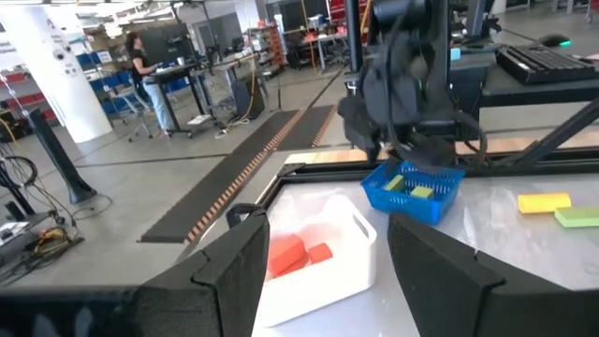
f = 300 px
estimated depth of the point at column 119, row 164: 12.5 ft
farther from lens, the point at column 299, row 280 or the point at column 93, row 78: the point at column 93, row 78
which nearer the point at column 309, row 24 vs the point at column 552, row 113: the point at column 552, row 113
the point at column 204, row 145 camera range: 12.2 ft
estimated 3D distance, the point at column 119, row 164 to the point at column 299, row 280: 13.6 ft
